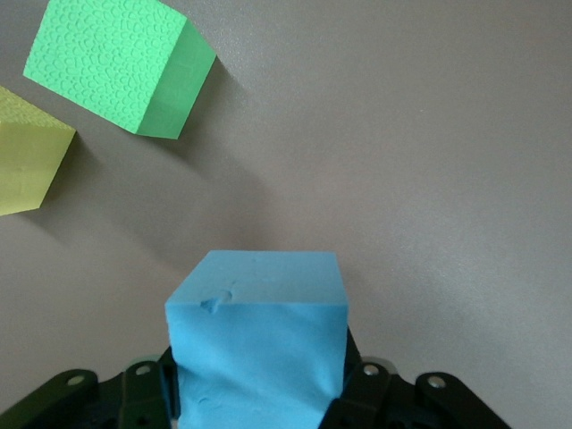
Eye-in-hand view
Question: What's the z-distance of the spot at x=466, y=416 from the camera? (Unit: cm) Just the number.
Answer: 9.0

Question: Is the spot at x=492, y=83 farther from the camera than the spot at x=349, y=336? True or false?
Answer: True.

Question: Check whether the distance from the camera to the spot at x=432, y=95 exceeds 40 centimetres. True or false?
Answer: False.

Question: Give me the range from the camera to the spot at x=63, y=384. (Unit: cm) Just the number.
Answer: 10.3

